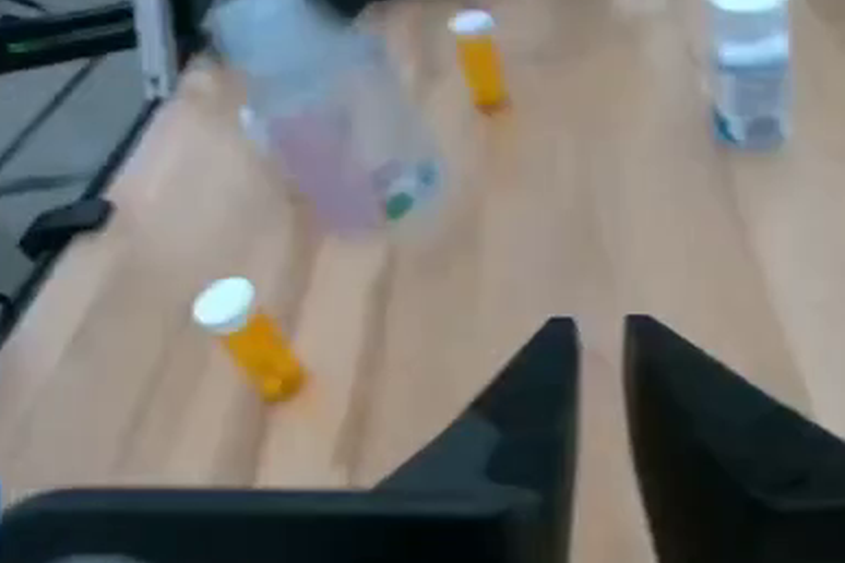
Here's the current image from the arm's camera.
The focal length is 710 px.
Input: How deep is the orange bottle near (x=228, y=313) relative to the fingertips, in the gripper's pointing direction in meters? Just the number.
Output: 0.164
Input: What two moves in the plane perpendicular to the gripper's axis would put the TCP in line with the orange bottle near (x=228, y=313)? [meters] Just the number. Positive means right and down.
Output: [-0.136, 0.082]
